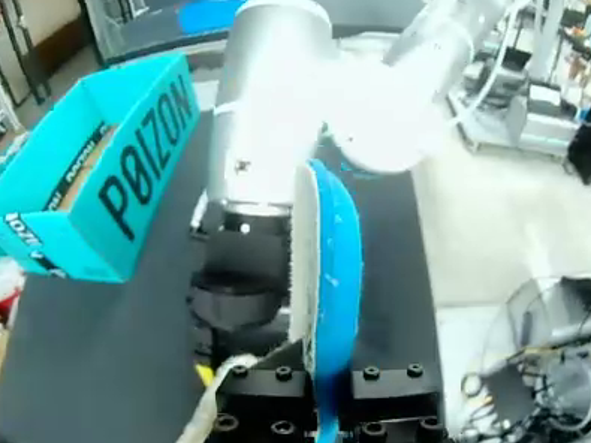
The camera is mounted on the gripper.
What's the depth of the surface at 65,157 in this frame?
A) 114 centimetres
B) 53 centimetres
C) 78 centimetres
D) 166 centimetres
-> B
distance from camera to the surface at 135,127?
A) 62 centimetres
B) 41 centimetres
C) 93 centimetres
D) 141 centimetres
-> B
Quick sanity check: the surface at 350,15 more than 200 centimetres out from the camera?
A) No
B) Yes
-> A
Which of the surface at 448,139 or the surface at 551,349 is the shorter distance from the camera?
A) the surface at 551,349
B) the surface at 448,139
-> A
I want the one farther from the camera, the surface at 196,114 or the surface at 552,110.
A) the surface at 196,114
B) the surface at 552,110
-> B
